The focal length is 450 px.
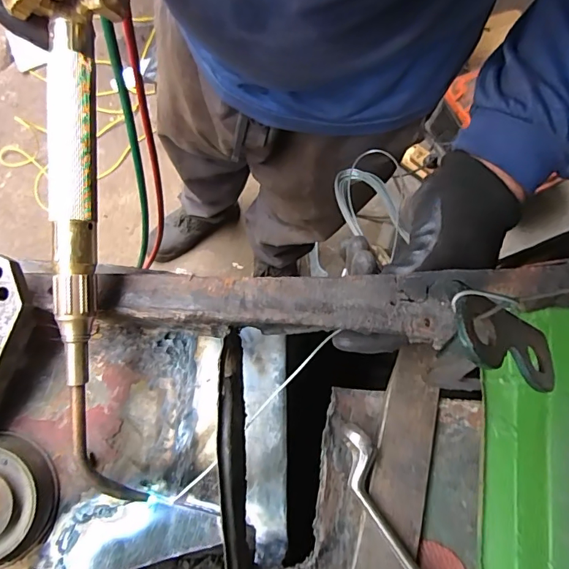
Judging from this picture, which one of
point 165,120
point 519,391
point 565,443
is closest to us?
point 565,443

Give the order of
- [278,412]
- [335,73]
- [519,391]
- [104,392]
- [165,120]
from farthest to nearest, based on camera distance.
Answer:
1. [165,120]
2. [335,73]
3. [278,412]
4. [104,392]
5. [519,391]

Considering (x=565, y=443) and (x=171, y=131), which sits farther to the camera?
(x=171, y=131)

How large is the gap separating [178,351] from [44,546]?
0.144 metres

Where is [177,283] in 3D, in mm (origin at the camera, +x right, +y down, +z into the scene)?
(-71, -1, 292)

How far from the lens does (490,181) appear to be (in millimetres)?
314

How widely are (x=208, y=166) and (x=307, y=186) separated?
0.365 m

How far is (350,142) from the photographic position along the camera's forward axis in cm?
54.1

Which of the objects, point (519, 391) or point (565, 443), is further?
point (519, 391)

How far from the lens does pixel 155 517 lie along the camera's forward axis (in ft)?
0.979

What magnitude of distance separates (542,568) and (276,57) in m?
0.366

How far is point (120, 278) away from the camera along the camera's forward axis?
0.970ft

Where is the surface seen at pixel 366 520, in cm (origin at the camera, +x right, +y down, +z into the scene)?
(5.8, 16.9, 33.8)

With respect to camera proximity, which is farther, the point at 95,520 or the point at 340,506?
the point at 340,506

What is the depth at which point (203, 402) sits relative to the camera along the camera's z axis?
0.324m

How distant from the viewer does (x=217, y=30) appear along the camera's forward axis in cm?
34.5

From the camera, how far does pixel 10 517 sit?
0.844ft

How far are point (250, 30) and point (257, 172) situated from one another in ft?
1.214

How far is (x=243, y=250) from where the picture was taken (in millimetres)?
1321

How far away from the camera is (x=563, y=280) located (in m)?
0.289

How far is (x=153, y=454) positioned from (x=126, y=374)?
5.7cm

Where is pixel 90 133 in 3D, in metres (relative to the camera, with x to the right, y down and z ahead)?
(-0.118, -0.092, 0.258)

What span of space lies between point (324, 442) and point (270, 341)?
0.281ft
